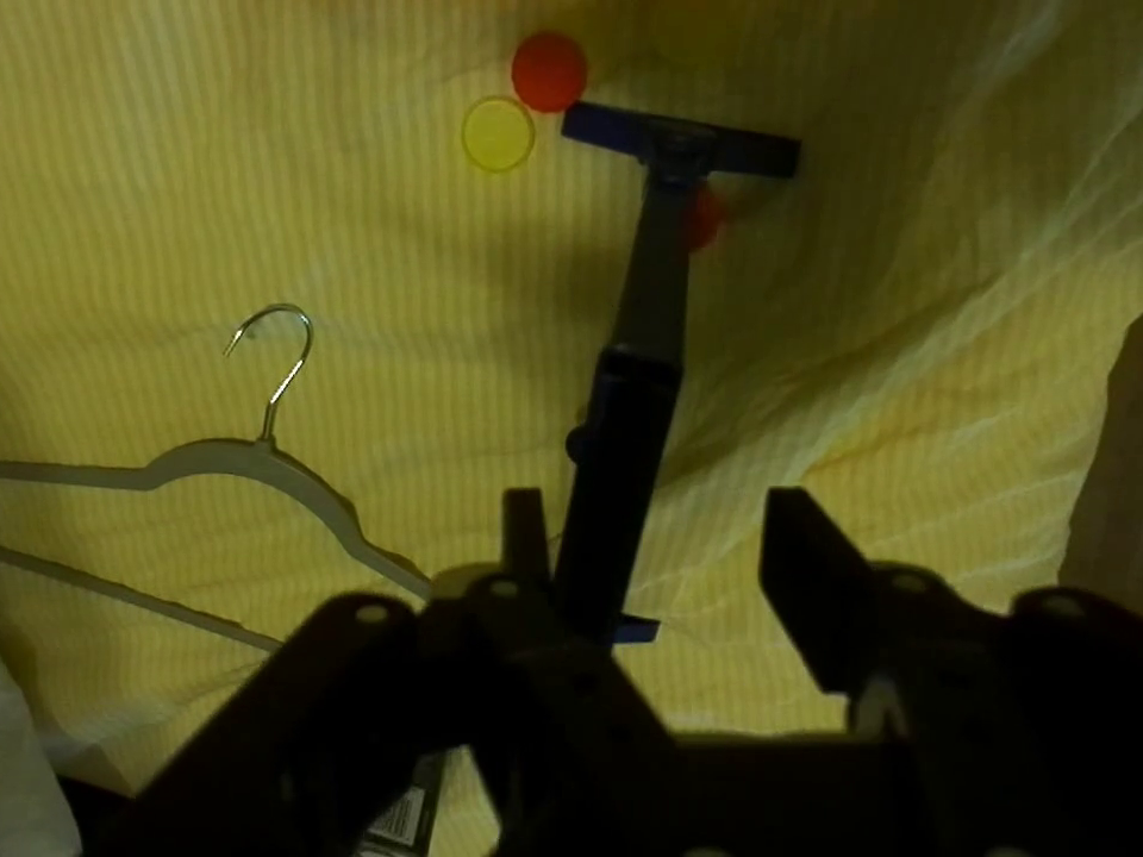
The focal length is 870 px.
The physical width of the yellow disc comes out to 33 mm.
